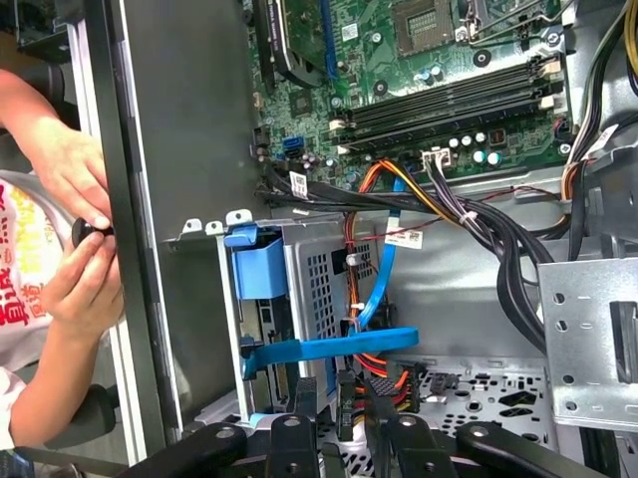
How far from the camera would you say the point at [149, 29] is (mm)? It's roughly 247 mm from the lens.
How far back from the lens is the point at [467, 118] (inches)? Somewhere near 10.4 in.
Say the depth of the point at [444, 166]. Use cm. Around 27.1 cm.
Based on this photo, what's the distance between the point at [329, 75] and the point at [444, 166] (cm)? 12.1 cm or so.
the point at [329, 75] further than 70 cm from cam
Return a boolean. False
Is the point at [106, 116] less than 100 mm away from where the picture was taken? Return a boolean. False
